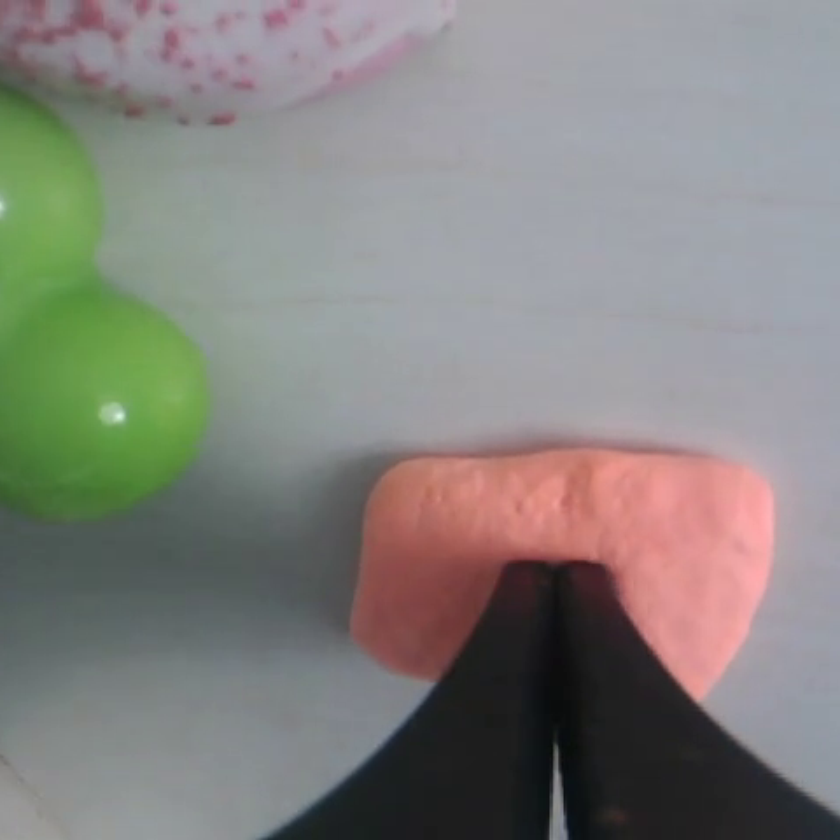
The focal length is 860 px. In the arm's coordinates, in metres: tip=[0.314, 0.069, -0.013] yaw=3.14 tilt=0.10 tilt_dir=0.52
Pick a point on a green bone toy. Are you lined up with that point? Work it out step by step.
Green bone toy: pixel (81, 377)
Going straight down, the gripper lands at: (564, 567)
Error right in the picture ≈ -0.058 m
Error up in the picture ≈ 0.037 m
Picture right, in the arm's axes = (cos(yaw), sin(yaw)) = (cos(3.14), sin(3.14)) = (-1.000, 0.002)
Picture up, in the arm's axes = (-sin(yaw), cos(yaw)) = (-0.002, -1.000)
Move = error right · picture right + error up · picture up = -0.058 · (-1.000, 0.002) + 0.037 · (-0.002, -1.000) = (0.058, -0.037) m
New position = tip + move = (0.314, 0.069) + (0.058, -0.037) = (0.372, 0.032) m
Length of the move = √(0.058² + (-0.037)²) = 0.069 m
Lined up (within 0.02 m)? 0.069 ≥ 0.02, so no
